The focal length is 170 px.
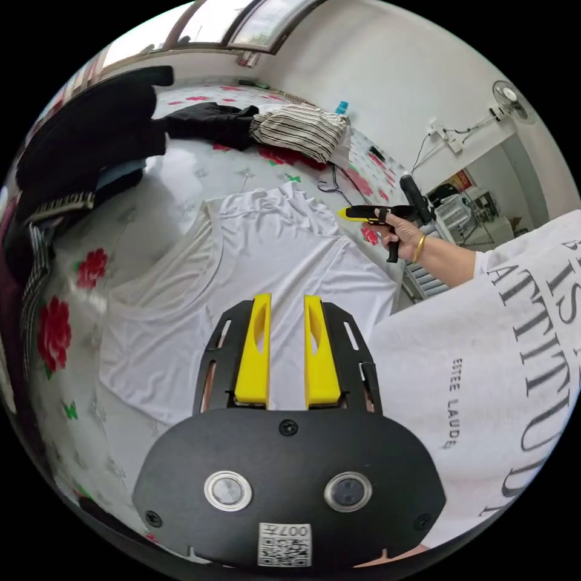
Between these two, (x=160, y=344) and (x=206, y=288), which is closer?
(x=160, y=344)

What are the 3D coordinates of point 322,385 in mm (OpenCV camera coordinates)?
(13, 38, 65)

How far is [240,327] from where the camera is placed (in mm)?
90

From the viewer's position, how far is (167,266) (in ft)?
0.757

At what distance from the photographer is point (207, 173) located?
1.052 feet

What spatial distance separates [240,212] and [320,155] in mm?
356

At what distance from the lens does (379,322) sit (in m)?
0.359

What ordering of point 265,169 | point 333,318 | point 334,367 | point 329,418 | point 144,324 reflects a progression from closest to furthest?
point 329,418
point 334,367
point 333,318
point 144,324
point 265,169

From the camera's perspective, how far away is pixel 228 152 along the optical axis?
1.220 ft

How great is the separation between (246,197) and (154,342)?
332 millimetres

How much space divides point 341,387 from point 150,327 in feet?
0.863

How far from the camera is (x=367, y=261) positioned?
0.428 m

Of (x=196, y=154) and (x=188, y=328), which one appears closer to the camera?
(x=188, y=328)

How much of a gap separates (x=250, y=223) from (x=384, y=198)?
0.734 m

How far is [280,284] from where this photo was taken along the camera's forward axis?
300mm

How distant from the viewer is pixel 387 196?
0.733 meters

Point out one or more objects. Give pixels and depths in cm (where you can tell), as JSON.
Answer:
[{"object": "white short-sleeve shirt", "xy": [254, 272], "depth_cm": 28.9}, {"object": "flowered bed sheet", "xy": [66, 326]}, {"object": "striped garment", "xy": [299, 130]}]

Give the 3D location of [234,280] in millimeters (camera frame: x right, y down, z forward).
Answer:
(-95, -25, 270)
